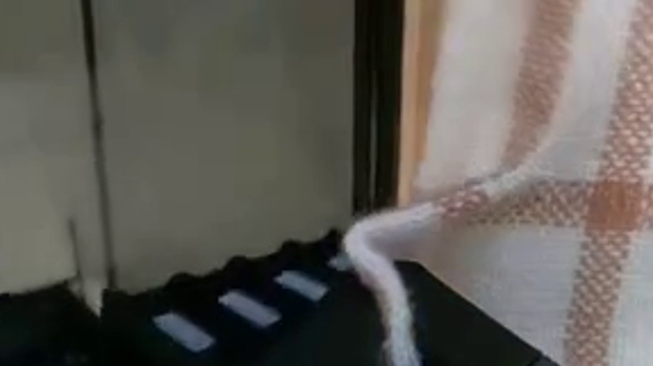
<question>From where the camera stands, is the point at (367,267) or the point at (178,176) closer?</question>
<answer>The point at (367,267)</answer>
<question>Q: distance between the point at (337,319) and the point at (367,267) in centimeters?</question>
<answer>1.8 cm</answer>
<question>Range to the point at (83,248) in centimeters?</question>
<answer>226.4 cm</answer>
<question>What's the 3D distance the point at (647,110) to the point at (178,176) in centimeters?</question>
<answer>163.6 cm</answer>
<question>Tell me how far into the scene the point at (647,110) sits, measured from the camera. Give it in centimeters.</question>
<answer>14.8 cm</answer>
